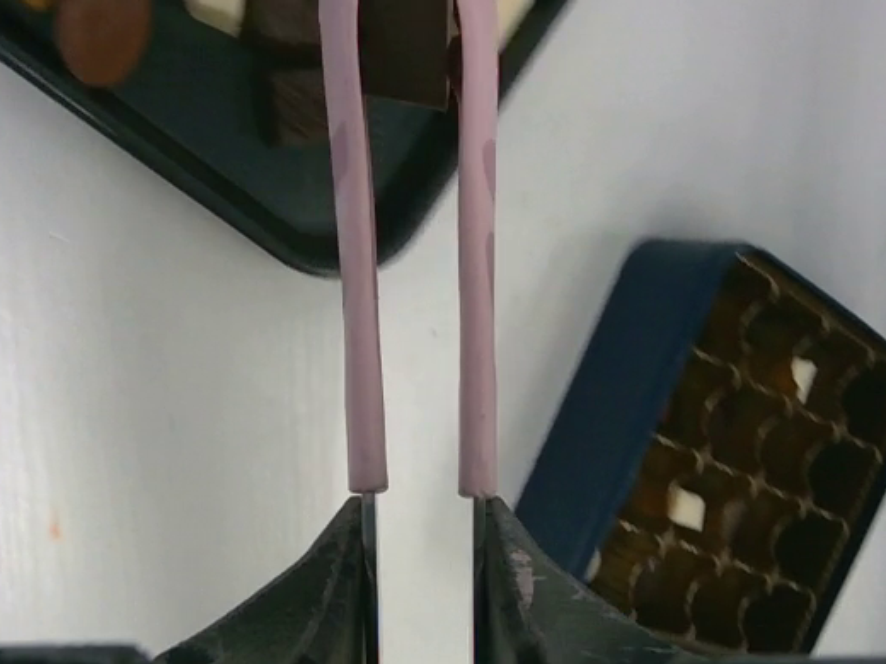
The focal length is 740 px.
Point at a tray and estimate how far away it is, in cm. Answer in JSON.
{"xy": [181, 118], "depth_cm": 25.5}
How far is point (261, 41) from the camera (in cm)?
25.2
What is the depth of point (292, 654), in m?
0.072
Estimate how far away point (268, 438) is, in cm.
29.7
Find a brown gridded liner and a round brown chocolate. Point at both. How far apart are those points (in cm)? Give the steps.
Brown gridded liner: pixel (777, 458), depth ~ 39.5 cm
Round brown chocolate: pixel (115, 38), depth ~ 22.9 cm
Gap across the image ~ 31.8 cm
Depth gap = 39.5 - 22.9 = 16.6 cm
Total distance = sqrt(gap across the image**2 + depth gap**2) = sqrt(31.8**2 + 16.6**2) = 35.9 cm
